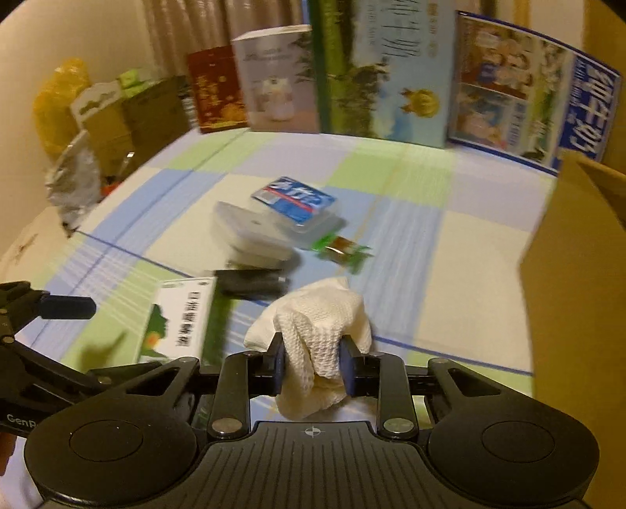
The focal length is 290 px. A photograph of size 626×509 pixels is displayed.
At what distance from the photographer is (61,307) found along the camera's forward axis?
163 millimetres

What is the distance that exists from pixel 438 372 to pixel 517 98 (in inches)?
17.37

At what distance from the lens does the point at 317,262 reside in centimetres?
26.1

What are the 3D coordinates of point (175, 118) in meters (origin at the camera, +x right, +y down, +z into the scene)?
(-0.607, -0.676, 1.073)

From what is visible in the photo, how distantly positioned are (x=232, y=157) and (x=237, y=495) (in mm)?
451

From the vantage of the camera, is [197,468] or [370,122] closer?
[197,468]

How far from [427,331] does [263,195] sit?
198mm

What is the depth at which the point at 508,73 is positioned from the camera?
276 millimetres

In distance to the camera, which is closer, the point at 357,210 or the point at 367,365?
the point at 367,365

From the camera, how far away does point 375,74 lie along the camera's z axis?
1.112ft

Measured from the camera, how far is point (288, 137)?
0.447m

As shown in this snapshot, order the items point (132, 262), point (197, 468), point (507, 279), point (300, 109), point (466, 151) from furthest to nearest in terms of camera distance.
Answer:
point (300, 109) → point (466, 151) → point (132, 262) → point (507, 279) → point (197, 468)

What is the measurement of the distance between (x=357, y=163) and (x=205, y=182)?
21.0cm

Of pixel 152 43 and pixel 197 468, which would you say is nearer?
pixel 197 468

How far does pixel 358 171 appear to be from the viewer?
35.7 centimetres

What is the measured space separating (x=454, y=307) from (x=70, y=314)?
31.0cm

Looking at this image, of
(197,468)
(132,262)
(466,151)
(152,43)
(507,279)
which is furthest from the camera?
(152,43)

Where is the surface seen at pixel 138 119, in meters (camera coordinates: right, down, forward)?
(-0.661, -0.574, 0.859)

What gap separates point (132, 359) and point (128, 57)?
6.393ft

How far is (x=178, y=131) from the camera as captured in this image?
44.23 inches

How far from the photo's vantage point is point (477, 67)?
0.296 metres

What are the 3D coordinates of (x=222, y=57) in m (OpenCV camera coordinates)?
(-0.154, -0.365, 0.388)

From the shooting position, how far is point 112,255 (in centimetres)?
30.0
